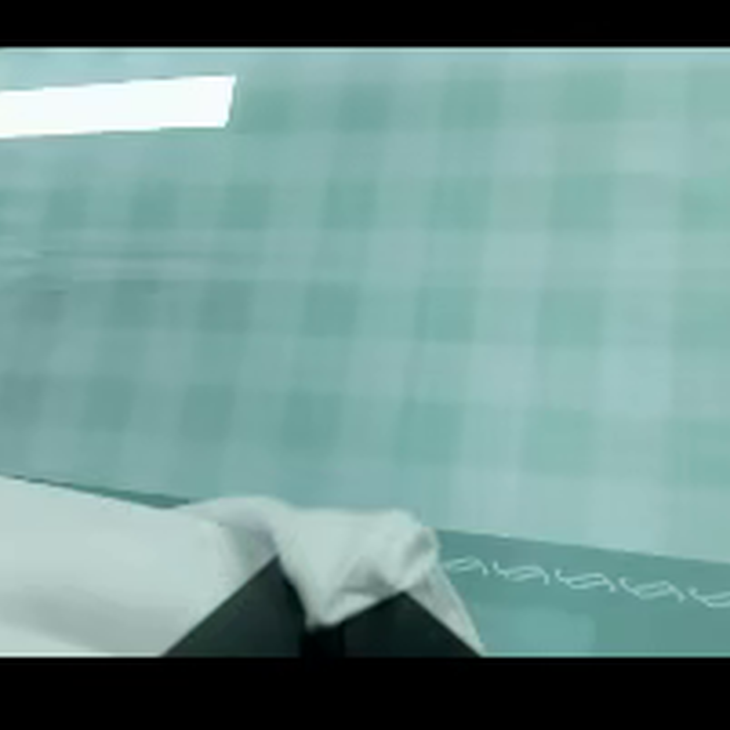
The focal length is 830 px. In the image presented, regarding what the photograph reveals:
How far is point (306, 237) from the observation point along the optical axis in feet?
1.907

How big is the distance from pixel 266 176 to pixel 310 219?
5.2cm

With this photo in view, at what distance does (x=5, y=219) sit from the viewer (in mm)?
654

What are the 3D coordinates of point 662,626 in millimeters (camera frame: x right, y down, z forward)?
(155, 137, 442)

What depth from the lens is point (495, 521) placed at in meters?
0.485

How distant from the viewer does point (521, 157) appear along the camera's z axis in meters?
0.558

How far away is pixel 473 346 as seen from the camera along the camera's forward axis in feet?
1.728

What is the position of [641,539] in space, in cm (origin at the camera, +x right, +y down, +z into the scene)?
(15.0, 9.5, 46.2)

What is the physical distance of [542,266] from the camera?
1.743ft

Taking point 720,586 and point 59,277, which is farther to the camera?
point 59,277

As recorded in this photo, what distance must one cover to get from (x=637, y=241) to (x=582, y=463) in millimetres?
141

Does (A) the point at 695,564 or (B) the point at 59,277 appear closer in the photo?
(A) the point at 695,564

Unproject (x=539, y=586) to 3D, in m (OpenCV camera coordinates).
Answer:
(0.097, 0.123, 0.466)

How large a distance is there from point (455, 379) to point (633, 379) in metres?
0.103

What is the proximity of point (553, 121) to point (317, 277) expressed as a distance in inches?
7.21

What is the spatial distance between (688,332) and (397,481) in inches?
7.45

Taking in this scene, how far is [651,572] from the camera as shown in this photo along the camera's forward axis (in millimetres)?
454

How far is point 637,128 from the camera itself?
0.540m

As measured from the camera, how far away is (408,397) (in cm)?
52.6

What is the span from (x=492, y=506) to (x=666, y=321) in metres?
0.149
